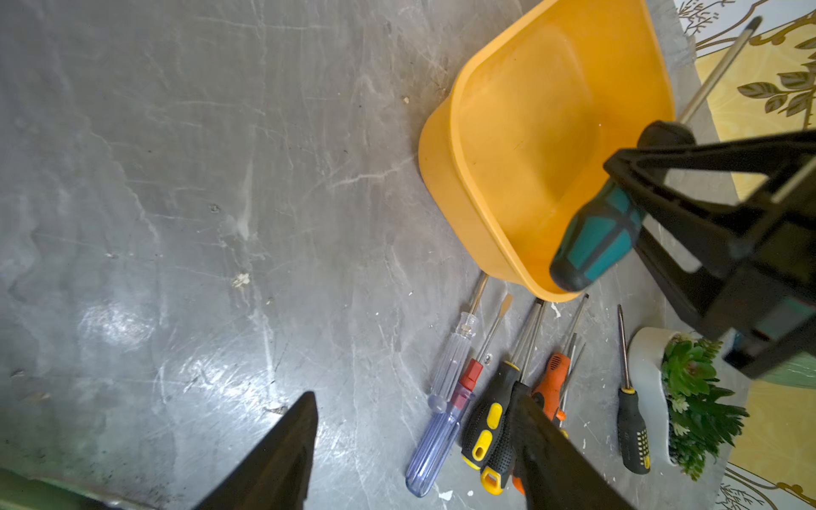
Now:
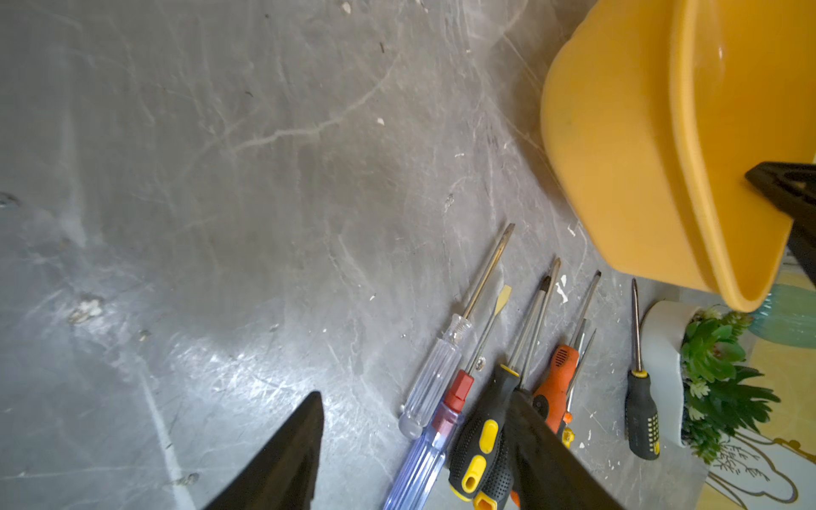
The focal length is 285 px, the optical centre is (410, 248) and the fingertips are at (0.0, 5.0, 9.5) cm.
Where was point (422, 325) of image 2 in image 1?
[444, 320]
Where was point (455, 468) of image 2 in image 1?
[468, 440]
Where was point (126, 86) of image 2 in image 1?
[281, 146]
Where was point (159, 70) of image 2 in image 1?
[299, 137]
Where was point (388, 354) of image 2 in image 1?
[419, 339]
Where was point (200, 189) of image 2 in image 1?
[312, 209]
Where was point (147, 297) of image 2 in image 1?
[275, 275]
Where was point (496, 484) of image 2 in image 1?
[500, 459]
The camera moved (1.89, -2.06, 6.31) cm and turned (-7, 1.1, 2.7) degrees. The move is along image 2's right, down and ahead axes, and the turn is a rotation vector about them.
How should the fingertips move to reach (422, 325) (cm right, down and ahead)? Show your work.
Match in image 1: (444, 320)
Lens distortion: small
Corrected for the turn = (444, 320) rotated by (7, -1.1, -2.7) degrees = (440, 282)
Parallax in y = 282 − 325 = -43 px
Pixels from centre = 282 − 248 = 34 px
Depth = (focal length × move down − pixels from centre × move ahead) / parallax = (285 × (-2.06) − 34 × 6.31) / (-43) = (-587.1 − 214.54) / (-43) = -801.64 / (-43) = 18.6 cm
Right of the camera ≈ 0.8 cm
Down from the camera ≈ 4.8 cm
From the fingertips = (right, down, depth) − fingertips = (0.8, 4.8, 18.6) − (0.0, 5.0, 9.5) = (0.8, -0.2, 9.1) cm
Between the fingers? no
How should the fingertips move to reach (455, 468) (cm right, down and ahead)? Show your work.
Match in image 1: (468, 440)
Lens distortion: small
Corrected for the turn = (468, 440) rotated by (7, -1.1, -2.7) degrees = (466, 390)
Parallax in y = 390 − 468 = -78 px
Pixels from centre = 390 − 248 = 142 px
Depth = (focal length × move down − pixels from centre × move ahead) / parallax = (285 × (-2.06) − 142 × 6.31) / (-78) = (-587.1 − 896.02) / (-78) = -1483.12 / (-78) = 19.0 cm
Right of the camera ≈ 3.0 cm
Down from the camera ≈ 13.8 cm
From the fingertips = (right, down, depth) − fingertips = (3.0, 13.8, 19.0) − (0.0, 5.0, 9.5) = (3.0, 8.8, 9.5) cm
Between the fingers? no
